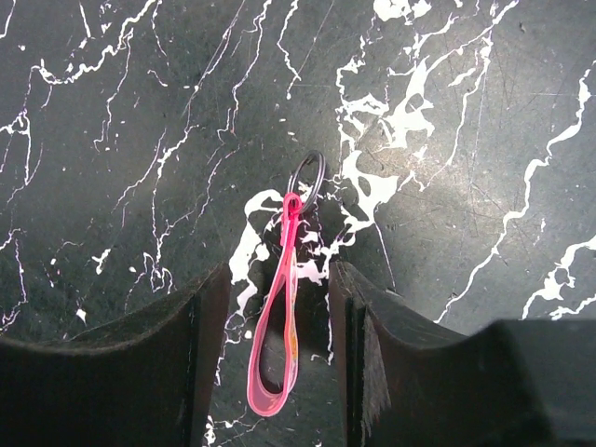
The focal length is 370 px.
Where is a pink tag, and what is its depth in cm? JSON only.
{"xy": [265, 404], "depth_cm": 17.9}
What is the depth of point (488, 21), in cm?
15.7
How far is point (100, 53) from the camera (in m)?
0.19
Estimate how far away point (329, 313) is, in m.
0.18
